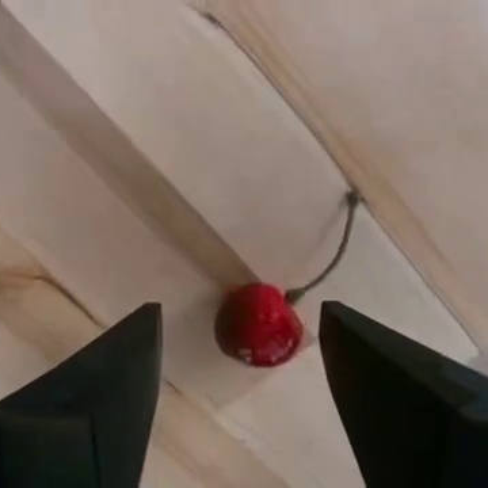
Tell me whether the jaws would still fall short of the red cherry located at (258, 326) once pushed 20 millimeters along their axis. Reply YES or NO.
NO.
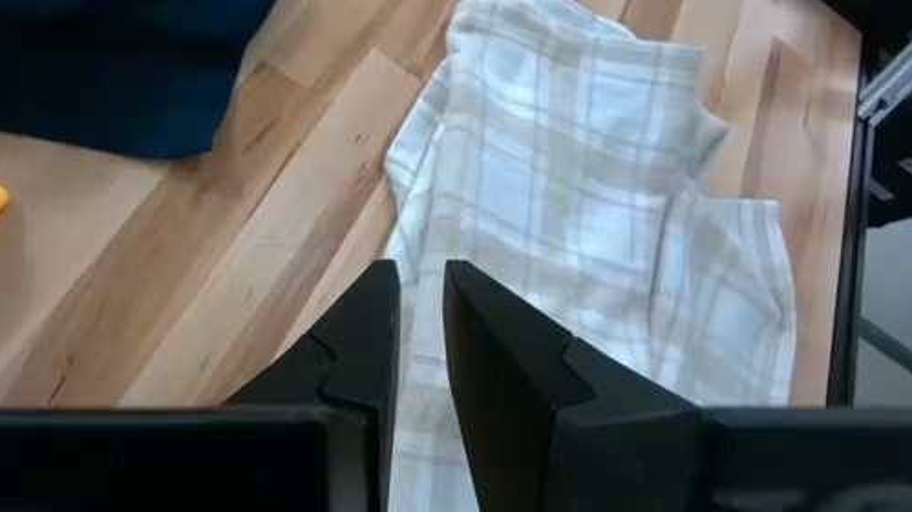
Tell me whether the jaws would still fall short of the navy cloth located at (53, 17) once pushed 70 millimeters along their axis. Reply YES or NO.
YES.
